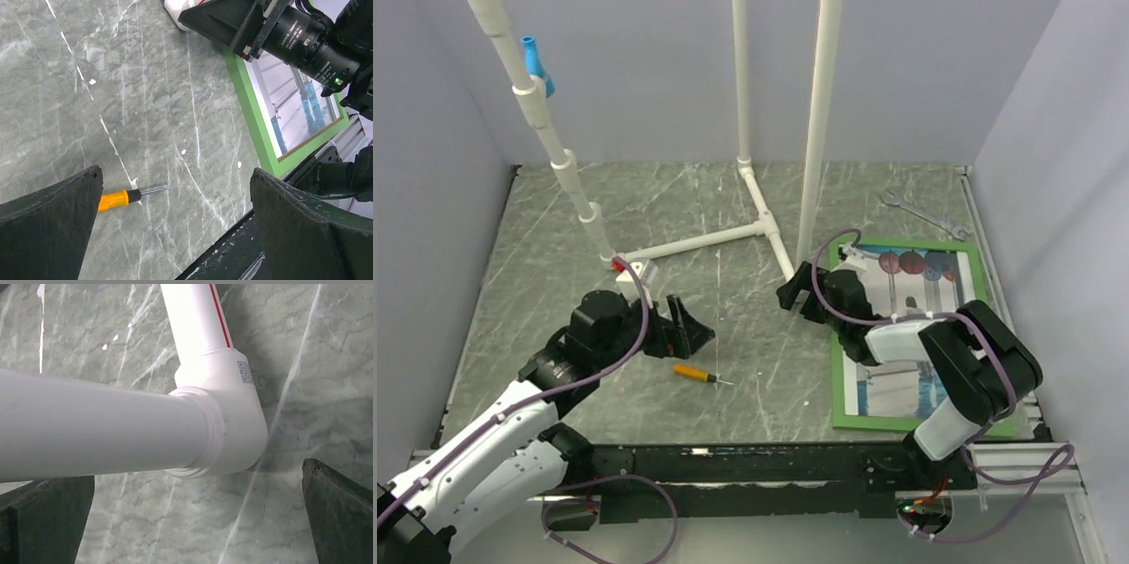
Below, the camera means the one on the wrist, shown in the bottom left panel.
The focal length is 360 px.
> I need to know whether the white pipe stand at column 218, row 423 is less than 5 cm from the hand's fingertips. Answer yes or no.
Yes.
